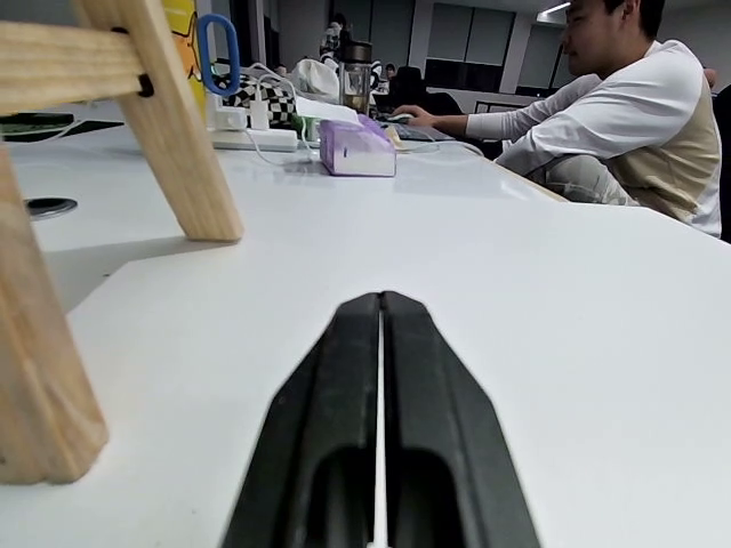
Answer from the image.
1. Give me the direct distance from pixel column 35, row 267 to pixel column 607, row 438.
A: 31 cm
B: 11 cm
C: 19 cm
C: 19 cm
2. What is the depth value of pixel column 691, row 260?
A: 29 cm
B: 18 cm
A: 29 cm
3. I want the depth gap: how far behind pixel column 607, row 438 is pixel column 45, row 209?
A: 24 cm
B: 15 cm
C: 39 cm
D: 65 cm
B: 15 cm
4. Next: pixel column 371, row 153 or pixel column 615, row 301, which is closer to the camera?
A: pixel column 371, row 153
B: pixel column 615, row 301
B: pixel column 615, row 301
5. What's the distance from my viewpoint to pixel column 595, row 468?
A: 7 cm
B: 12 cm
B: 12 cm
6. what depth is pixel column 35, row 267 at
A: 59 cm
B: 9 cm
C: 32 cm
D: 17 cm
B: 9 cm
